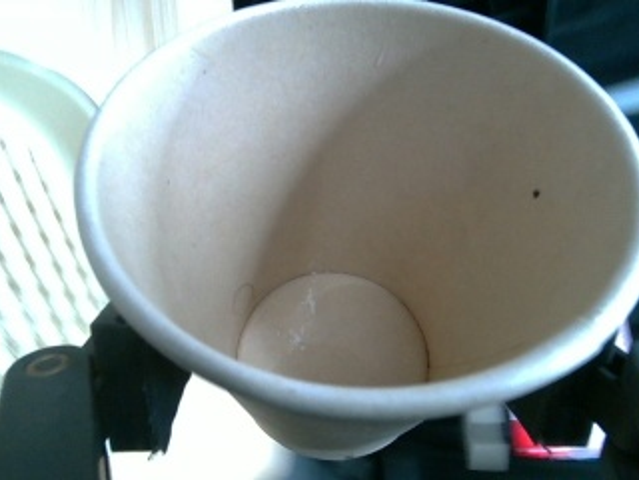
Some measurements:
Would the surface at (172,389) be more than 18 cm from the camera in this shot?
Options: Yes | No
No
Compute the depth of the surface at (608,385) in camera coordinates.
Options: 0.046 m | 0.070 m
0.070 m
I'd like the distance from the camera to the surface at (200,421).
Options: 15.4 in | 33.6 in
15.4 in
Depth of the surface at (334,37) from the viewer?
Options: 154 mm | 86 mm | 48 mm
86 mm
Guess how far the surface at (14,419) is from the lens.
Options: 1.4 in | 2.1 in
2.1 in
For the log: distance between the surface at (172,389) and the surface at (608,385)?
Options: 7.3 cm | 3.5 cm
7.3 cm
